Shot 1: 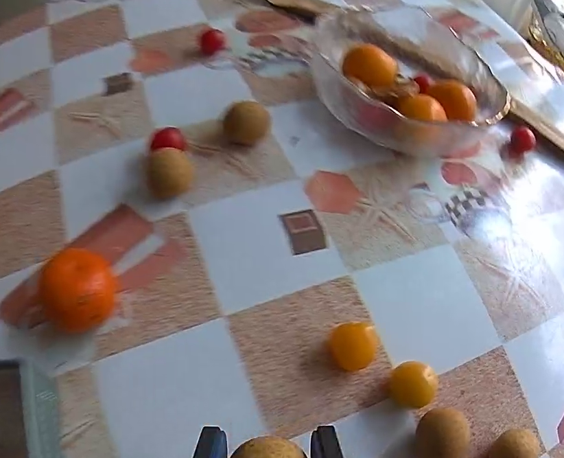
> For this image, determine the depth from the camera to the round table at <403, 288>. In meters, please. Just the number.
0.212
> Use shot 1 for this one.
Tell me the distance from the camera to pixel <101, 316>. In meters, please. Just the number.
0.173
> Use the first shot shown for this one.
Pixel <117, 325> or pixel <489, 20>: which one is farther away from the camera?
pixel <489, 20>
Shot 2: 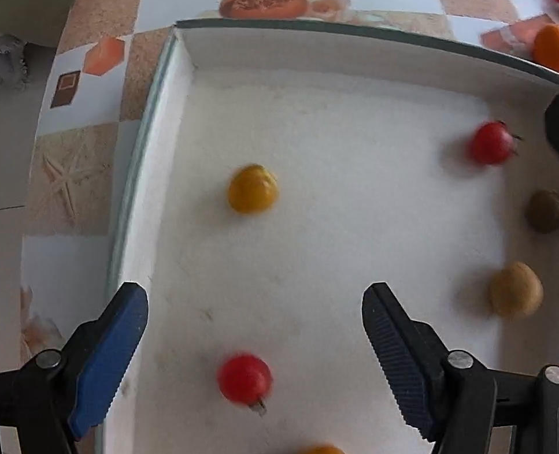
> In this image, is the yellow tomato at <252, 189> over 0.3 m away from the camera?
no
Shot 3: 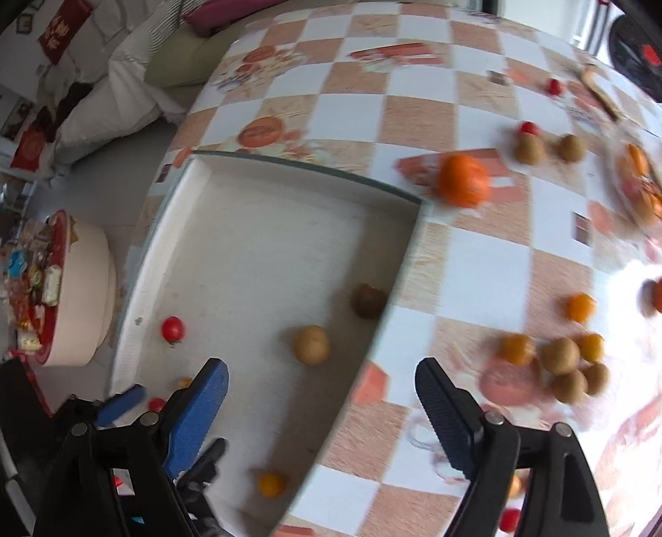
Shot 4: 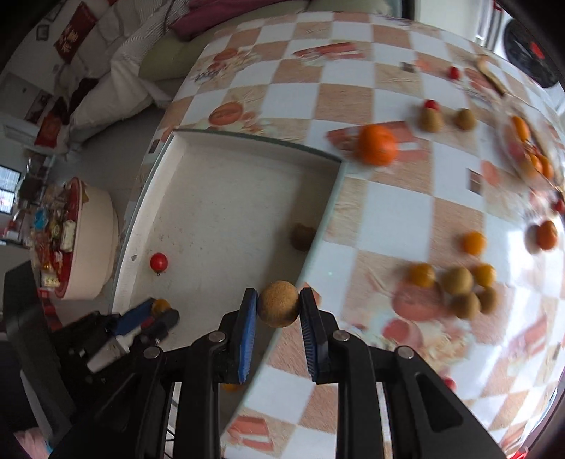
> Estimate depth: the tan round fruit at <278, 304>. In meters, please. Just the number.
0.109
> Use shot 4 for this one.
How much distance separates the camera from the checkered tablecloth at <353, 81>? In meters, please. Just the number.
0.200
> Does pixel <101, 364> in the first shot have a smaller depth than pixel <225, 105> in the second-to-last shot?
yes
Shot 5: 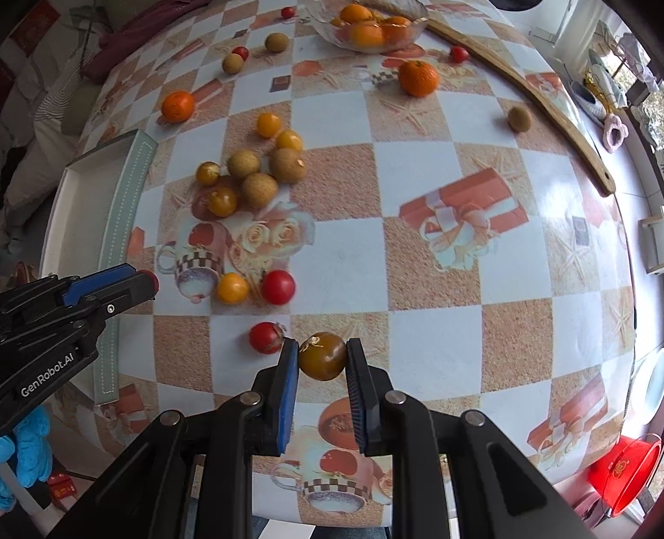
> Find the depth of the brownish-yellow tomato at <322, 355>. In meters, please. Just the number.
0.104
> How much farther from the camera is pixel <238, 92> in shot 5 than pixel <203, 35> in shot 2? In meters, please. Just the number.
0.076
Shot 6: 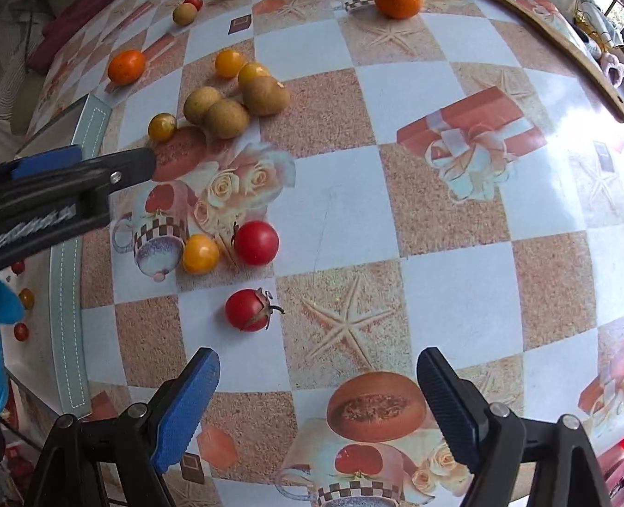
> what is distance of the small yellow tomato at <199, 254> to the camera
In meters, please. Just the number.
0.144
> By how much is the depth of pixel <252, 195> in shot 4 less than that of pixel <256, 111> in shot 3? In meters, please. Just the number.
0.045
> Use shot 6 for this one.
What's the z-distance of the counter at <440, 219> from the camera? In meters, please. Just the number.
0.138
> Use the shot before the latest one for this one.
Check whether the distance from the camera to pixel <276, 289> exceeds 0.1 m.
yes
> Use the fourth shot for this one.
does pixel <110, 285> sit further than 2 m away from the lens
no
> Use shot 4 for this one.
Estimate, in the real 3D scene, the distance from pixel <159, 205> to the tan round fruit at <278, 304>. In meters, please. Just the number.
0.224
